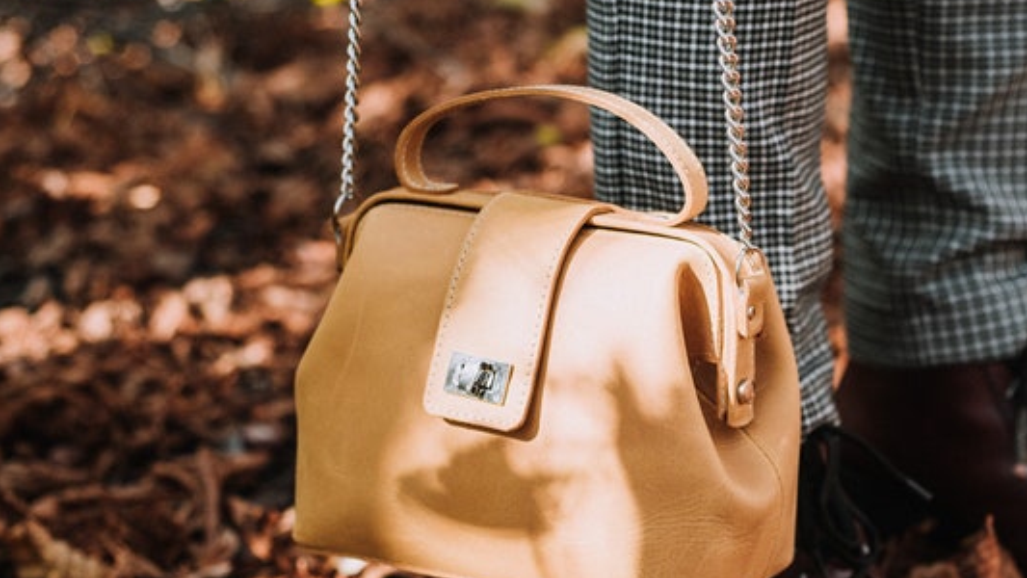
The tan leather bag lies at roughly 99.7 centimetres from the camera.
A gripper closing on the bag flap needs an opening of about 5.0 centimetres.
The z-distance from the camera to the bag flap is 100.3 centimetres.
The camera is separated from the bag top handle at <569, 93> by 100.6 centimetres.
